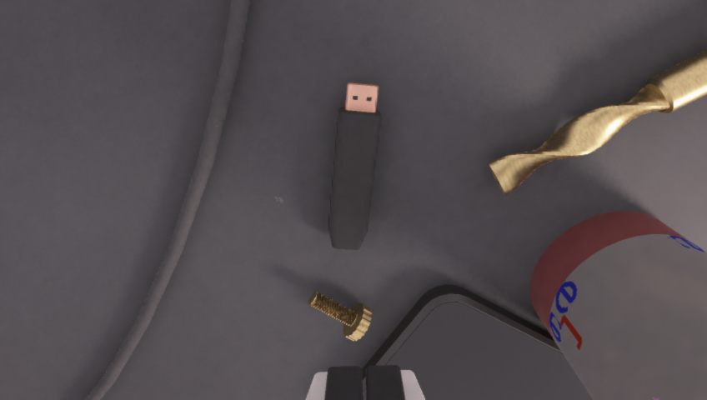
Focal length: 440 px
The depth of the bolt at (350, 317) is 144 millimeters.
As far as I can tell, point (689, 235) is 147 millimeters from the camera.
The distance from point (689, 235) to the bolt at (350, 317) is 116 millimeters.
